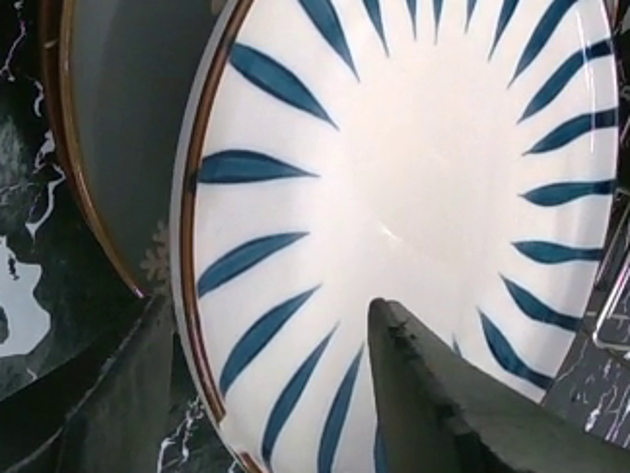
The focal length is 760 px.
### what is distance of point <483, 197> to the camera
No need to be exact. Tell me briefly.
About 260mm.

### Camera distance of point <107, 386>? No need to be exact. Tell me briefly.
Point <107, 386> sits about 93mm away.

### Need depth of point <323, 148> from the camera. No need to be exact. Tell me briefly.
About 206mm.

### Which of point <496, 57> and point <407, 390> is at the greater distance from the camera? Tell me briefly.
Point <496, 57> sits farther back.

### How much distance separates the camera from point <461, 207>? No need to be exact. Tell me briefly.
The camera is 255mm from point <461, 207>.

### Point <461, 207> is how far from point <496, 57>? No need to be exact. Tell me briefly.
Looks like 50mm.

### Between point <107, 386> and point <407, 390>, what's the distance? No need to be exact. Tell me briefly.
Roughly 39mm.

